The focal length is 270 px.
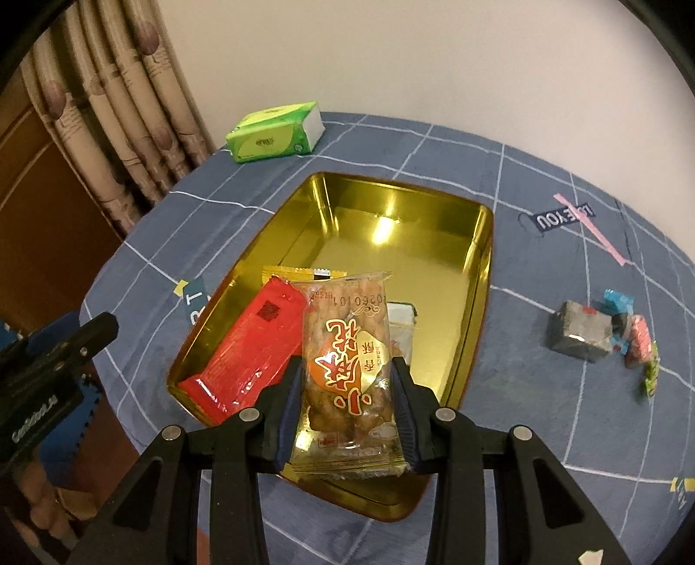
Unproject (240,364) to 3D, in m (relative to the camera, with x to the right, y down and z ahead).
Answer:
(-0.066, 0.044, 0.155)

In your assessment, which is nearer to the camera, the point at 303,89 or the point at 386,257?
the point at 386,257

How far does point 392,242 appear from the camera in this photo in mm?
247

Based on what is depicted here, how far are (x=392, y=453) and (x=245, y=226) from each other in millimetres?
276

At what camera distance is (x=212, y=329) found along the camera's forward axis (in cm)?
18.3

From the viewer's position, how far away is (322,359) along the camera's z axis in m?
0.11

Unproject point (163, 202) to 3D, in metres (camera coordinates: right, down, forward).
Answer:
(-0.324, -0.164, 0.373)

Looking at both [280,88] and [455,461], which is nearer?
[455,461]

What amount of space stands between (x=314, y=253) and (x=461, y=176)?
0.21 meters

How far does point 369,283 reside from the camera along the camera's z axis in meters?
0.13

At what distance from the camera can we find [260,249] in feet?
0.71

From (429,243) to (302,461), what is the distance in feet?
0.69

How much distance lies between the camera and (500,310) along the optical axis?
199 millimetres

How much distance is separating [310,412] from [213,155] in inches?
20.85

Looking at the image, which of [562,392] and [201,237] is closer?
[562,392]

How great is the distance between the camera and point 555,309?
0.19 meters

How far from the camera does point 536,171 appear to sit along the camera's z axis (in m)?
0.29

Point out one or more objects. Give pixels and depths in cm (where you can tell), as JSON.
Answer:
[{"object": "grey block", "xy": [580, 333]}, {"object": "green tissue pack", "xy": [274, 133], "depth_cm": 33.2}, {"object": "pale packet", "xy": [402, 317], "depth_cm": 18.7}, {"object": "curtain", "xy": [109, 109]}, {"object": "yellow wrapper", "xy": [304, 274], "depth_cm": 19.9}, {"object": "gold tin", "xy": [474, 278]}]
